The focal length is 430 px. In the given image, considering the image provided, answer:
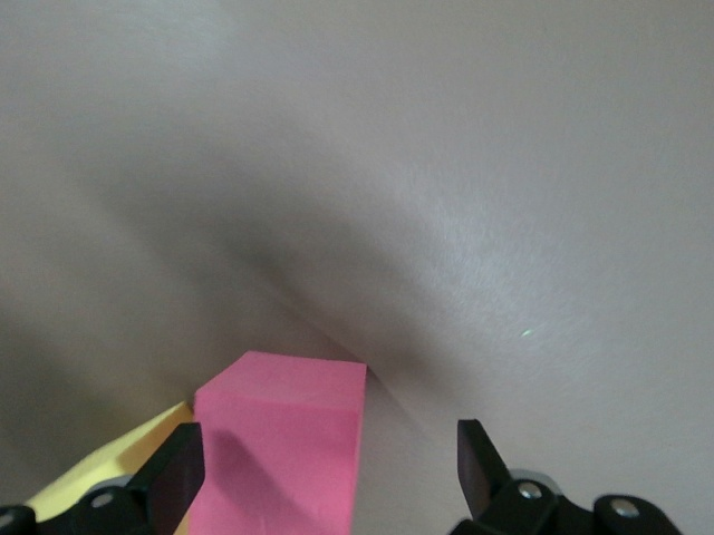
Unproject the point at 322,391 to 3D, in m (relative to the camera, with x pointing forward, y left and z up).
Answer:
(0.165, 0.014, -0.047)

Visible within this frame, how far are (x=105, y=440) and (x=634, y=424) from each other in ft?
0.844

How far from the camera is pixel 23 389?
216 mm

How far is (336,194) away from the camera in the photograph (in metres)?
0.201

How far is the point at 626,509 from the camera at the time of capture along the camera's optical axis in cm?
9.3

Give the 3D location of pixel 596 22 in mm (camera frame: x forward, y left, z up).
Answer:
(189, -105, 109)

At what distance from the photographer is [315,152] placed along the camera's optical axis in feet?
0.658

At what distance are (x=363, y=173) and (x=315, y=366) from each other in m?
0.091

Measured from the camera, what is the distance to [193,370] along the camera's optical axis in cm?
21.1

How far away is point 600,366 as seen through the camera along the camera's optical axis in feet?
0.653

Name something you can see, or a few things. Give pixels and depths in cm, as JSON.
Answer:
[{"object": "red block", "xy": [285, 447], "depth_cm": 15.1}]

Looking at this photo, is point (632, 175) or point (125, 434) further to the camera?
point (125, 434)

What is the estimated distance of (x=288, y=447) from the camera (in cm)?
15.1

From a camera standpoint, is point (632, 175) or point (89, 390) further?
point (89, 390)

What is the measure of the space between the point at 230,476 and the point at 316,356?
68 millimetres

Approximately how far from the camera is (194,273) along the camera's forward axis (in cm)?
20.8

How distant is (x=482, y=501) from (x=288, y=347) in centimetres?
11.6

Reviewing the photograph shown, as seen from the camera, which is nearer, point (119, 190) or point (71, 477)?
point (71, 477)
